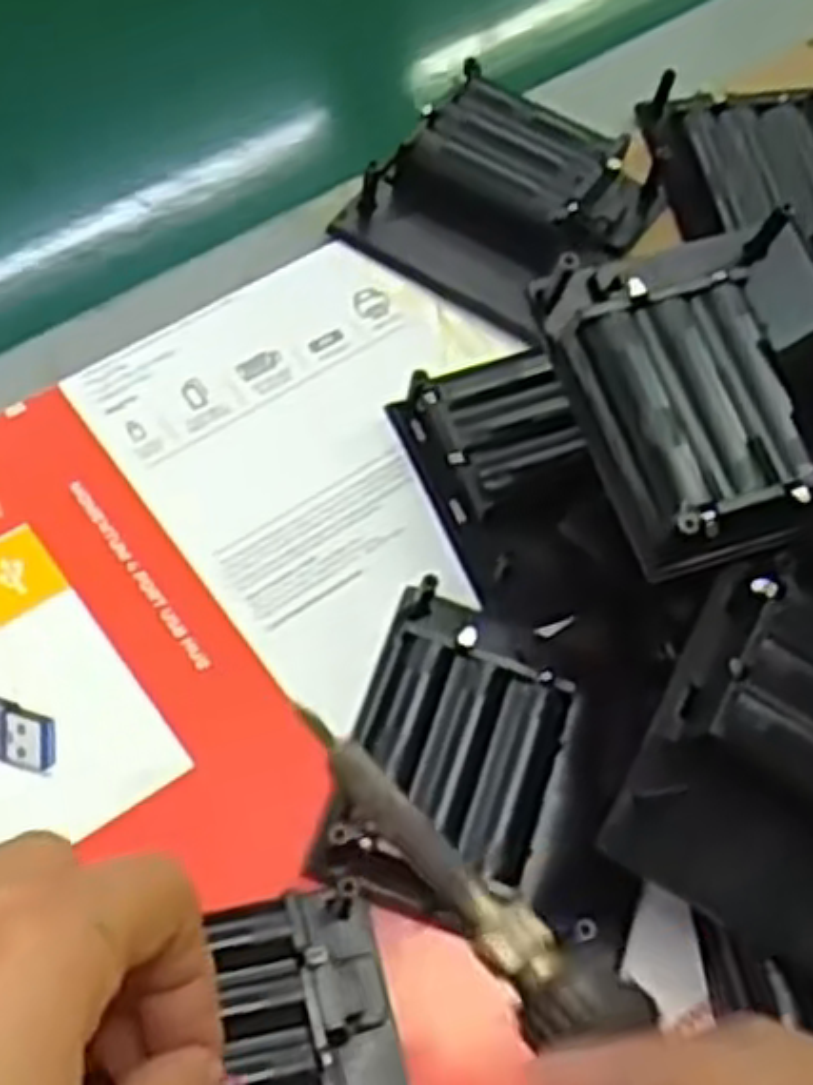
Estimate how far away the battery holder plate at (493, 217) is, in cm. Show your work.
Opposite edges: (411, 135), (625, 253)
Physical size ≈ 7.5 cm
Size in pixels = √((625 - 411)² + (253 - 135)²) = 244 px
Focal length ≈ 1350 px
Distance from the camera = focal length × physical size / size in pixels = 1350 × 7.5 / 244 = 41.5 cm
